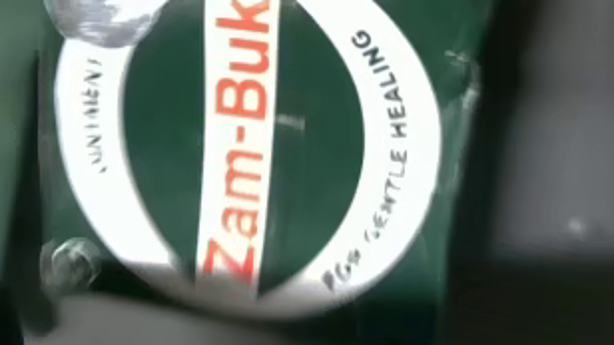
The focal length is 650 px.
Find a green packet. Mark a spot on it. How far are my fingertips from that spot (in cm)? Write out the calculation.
Where the fingertips would meet: pixel (324, 320), depth: about 9.5 cm
Green packet: pixel (260, 82), depth: about 8.8 cm
Forward = object depth - fingertip depth = 8.8 - 9.5 = -0.7 cm
Right of the fingertips: about -0.9 cm
Down from the fingertips: about -3.5 cm
Distance = sqrt(forward^2 + right^2 + down^2) = sqrt((-0.7)^2 + (-0.9)^2 + (-3.5)^2) = 3.7 cm
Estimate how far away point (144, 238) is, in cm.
9.8
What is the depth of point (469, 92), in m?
0.084
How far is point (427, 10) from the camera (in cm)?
8.2
